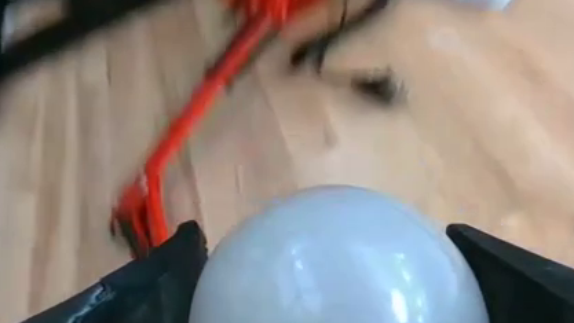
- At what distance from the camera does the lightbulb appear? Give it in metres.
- 0.074 m.
